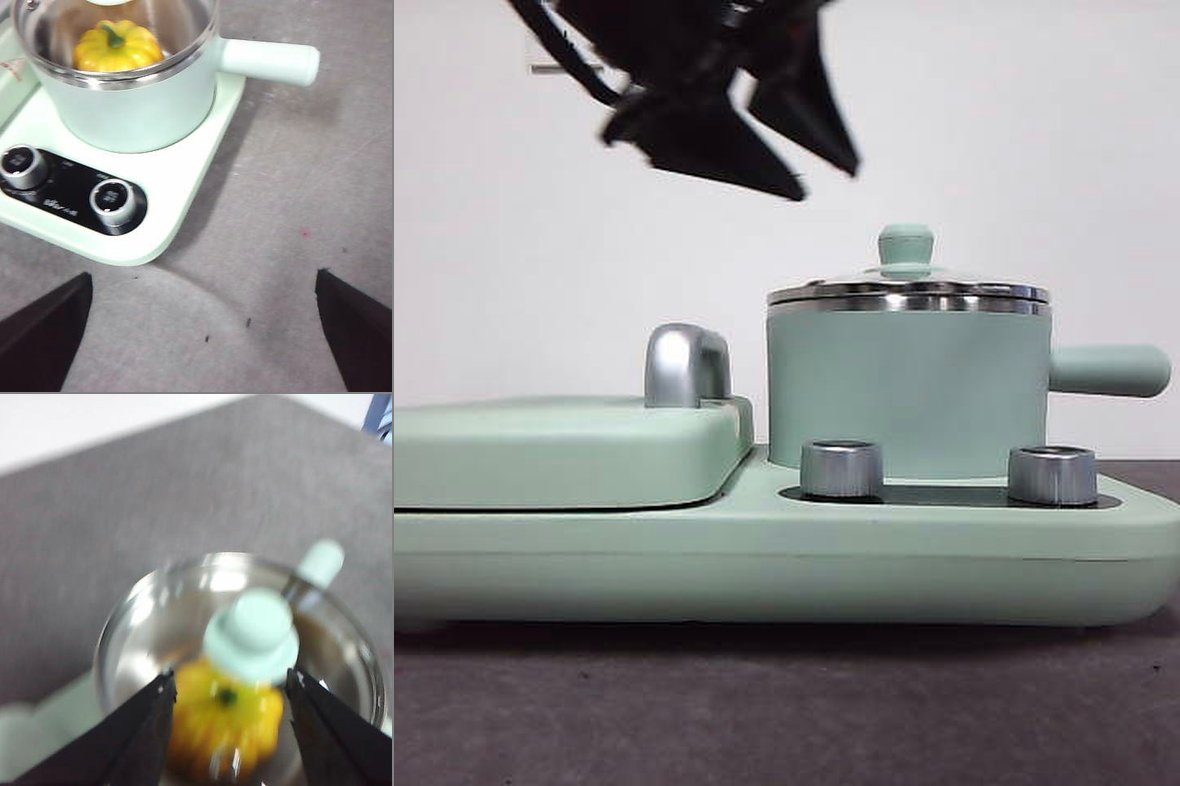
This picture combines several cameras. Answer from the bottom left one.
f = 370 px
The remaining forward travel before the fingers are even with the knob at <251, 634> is 4.7cm.
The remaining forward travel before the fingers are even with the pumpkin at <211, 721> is 6.0cm.
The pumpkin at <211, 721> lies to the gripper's left.
